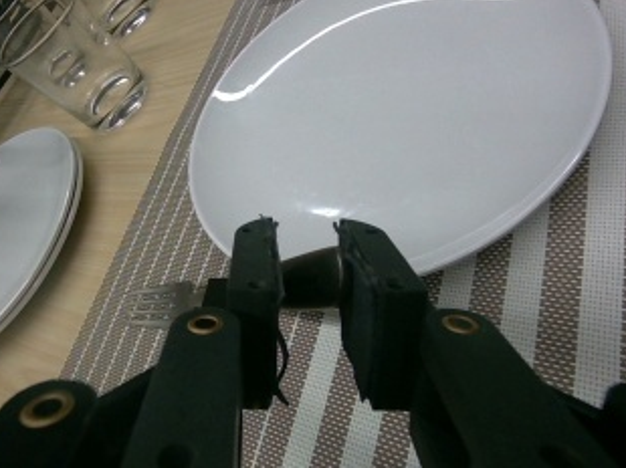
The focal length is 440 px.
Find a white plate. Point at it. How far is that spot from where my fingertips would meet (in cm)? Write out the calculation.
Where the fingertips would meet: pixel (302, 251), depth ≈ 11.2 cm
White plate: pixel (400, 115), depth ≈ 21.5 cm
Ahead = object depth - fingertip depth = 21.5 - 11.2 = 10.3 cm
Right of the fingertips ≈ 5.6 cm
Down from the fingertips ≈ -6.0 cm
Straight-line distance = √(ahead² + right² + down²) = √(10.3² + 5.6² + (-6.0)²) = 13.2 cm
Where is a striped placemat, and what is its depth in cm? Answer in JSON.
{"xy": [582, 283], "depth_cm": 15.0}
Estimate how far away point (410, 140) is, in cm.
20.5
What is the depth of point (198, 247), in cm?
24.6
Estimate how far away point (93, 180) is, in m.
0.334
